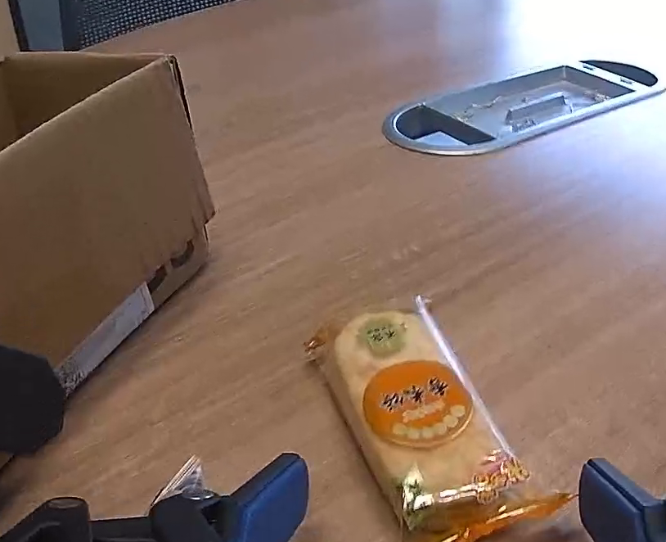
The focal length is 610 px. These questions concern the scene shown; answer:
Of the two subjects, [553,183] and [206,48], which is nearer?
[553,183]

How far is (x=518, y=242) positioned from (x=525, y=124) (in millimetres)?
140

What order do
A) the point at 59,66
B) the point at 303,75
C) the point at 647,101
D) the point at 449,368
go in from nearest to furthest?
the point at 449,368 → the point at 59,66 → the point at 647,101 → the point at 303,75

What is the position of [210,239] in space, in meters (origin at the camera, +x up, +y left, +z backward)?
(0.017, 0.063, -0.311)

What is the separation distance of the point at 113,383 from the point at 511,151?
0.833 ft

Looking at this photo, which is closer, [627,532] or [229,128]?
[627,532]

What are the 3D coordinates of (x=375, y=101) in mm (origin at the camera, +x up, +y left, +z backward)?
(125, -28, -437)

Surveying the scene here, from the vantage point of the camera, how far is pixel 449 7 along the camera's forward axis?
66.4cm

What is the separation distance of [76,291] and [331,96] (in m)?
0.298

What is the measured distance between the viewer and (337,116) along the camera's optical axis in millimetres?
421

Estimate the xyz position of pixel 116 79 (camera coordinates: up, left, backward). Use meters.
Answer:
(0.087, 0.101, -0.257)

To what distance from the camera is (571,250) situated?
10.43 inches

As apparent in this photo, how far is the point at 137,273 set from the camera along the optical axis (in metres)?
0.234

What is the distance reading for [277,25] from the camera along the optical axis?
670mm

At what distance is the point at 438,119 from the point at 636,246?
0.576 feet

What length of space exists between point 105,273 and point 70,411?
0.058 m

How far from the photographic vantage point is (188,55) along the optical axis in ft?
2.035

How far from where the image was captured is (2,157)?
0.175 m

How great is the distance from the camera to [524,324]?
0.230 meters

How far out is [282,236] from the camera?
30.4 centimetres

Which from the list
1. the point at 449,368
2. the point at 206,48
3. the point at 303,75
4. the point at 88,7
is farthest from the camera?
the point at 88,7

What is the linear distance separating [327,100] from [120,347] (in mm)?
267

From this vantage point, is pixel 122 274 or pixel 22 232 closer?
pixel 22 232
